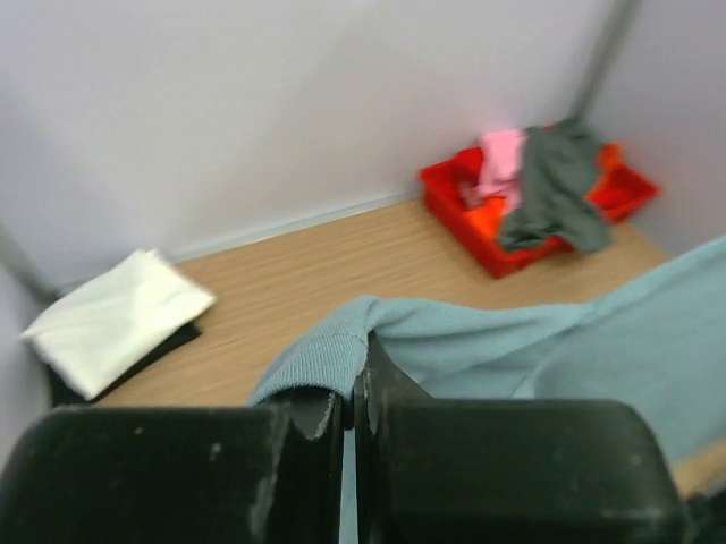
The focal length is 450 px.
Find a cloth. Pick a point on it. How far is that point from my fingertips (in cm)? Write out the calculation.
Where the fingertips would meet: at (354, 329), depth: about 14.9 cm
Cloth: at (497, 180), depth: about 90.5 cm
Ahead = object depth - fingertip depth = 90.5 - 14.9 = 75.6 cm
Right of the fingertips: about 27.5 cm
Down from the fingertips: about -20.9 cm
Distance = sqrt(ahead^2 + right^2 + down^2) = sqrt(75.6^2 + 27.5^2 + (-20.9)^2) = 83.1 cm
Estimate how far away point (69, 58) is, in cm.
57.9
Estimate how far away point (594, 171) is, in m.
0.914
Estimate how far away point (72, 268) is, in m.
0.816
